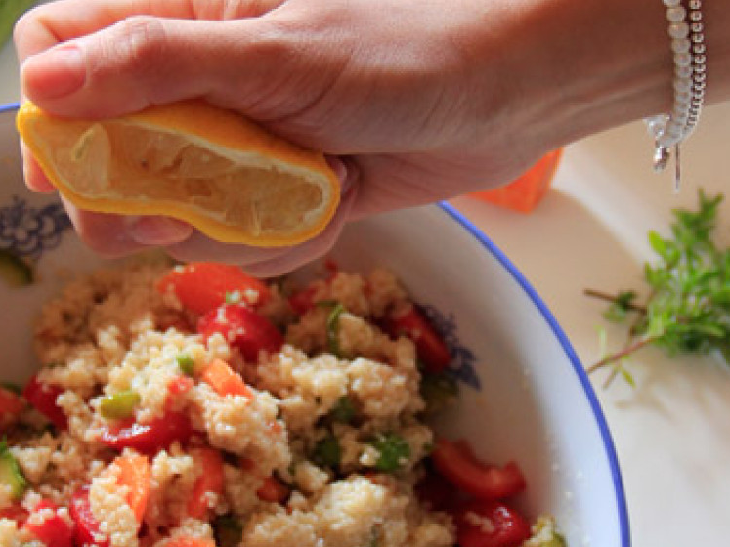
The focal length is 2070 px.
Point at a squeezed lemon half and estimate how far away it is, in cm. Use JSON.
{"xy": [189, 173], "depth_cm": 51.8}
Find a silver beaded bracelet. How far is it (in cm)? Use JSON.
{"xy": [678, 19], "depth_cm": 52.9}
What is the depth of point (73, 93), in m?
0.490
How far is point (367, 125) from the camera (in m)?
0.527
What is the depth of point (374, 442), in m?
0.556
